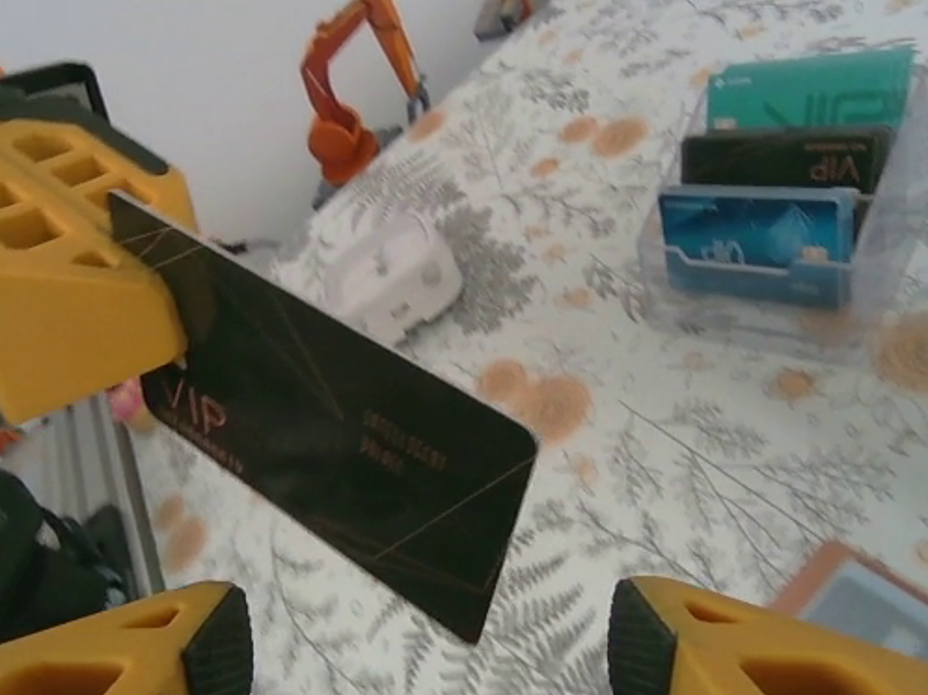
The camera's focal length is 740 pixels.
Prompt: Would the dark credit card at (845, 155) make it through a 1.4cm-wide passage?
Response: no

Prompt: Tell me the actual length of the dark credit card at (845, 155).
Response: 9.1cm

